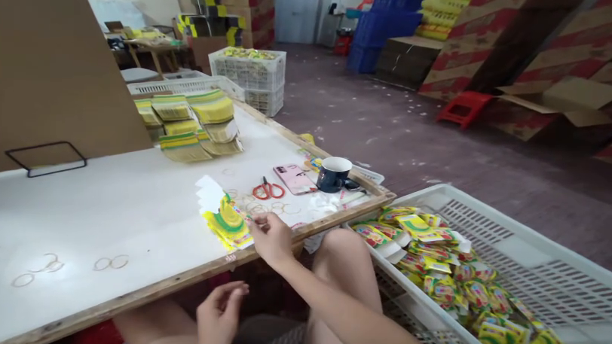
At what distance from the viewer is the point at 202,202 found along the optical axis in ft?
1.44

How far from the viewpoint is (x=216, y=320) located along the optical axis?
0.29m

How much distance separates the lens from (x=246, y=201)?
0.59 meters

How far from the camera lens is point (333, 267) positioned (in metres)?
0.44

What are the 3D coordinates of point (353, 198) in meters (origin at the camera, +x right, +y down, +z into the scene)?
(0.120, 0.091, 0.641)

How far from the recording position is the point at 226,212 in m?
0.42

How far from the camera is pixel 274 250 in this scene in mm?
345

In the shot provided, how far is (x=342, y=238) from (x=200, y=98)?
591 mm

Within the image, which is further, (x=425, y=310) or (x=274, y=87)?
(x=274, y=87)

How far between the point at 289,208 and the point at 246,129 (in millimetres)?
506

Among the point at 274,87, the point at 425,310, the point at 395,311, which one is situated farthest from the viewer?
the point at 274,87

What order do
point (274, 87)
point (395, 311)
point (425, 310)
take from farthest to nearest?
point (274, 87) > point (395, 311) > point (425, 310)

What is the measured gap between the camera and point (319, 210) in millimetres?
572

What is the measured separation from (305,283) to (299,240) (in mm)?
179

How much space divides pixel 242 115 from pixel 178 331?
95.0 centimetres

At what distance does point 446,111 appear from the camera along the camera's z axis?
8.943 ft

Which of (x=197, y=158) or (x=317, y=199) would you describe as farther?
(x=197, y=158)

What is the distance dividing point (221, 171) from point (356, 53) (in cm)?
373.6

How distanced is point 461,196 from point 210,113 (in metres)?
0.79

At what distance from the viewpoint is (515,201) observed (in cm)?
179.7

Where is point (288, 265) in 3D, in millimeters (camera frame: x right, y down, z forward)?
(-24, 181, 331)

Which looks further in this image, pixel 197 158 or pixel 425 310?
pixel 197 158

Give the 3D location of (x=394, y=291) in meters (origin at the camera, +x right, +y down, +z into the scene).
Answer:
(0.212, 0.375, 0.548)
